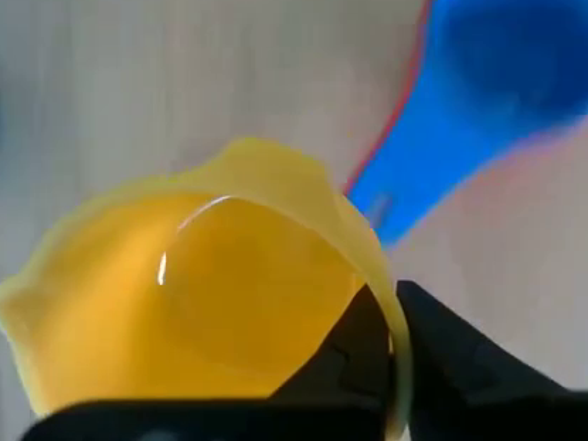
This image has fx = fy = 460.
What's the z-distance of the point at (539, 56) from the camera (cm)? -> 23.0 centimetres.
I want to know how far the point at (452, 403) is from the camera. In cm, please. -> 5.8 centimetres.
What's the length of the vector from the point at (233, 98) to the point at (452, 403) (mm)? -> 205 millimetres.
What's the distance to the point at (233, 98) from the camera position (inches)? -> 9.3 inches.
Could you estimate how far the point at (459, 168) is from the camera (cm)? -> 22.7 centimetres.
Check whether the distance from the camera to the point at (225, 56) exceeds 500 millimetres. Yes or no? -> No.
